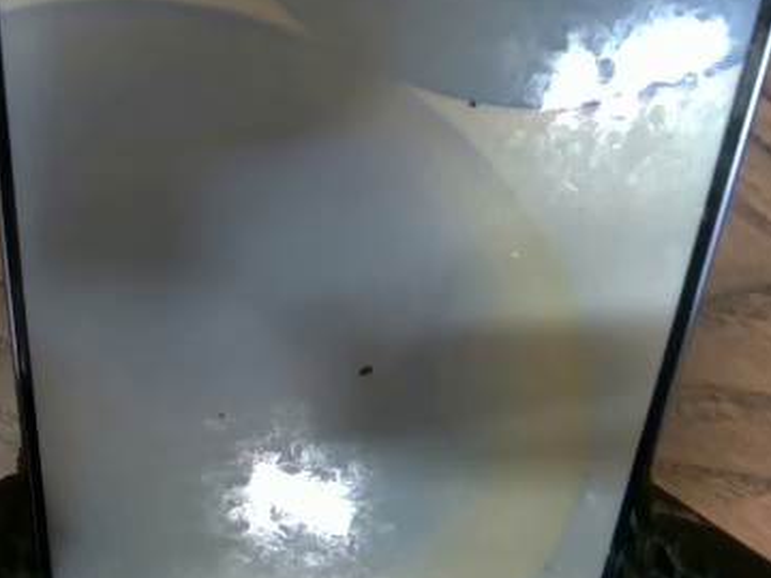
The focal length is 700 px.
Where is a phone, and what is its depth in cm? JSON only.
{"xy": [373, 99], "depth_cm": 6.8}
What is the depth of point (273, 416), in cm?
8.0
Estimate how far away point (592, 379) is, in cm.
7.9
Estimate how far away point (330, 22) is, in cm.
6.6
